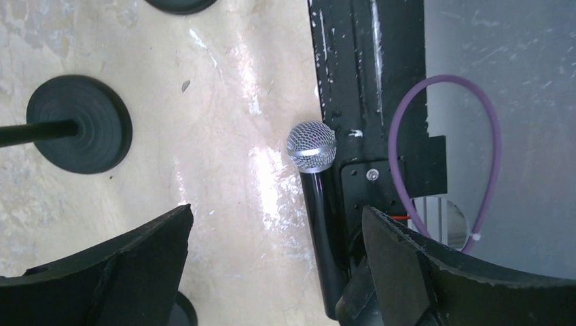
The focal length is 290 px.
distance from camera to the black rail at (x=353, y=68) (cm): 30
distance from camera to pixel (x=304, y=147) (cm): 28
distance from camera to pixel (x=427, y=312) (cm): 8
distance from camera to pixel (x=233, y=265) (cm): 36
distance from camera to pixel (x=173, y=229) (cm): 12
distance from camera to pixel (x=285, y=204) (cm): 34
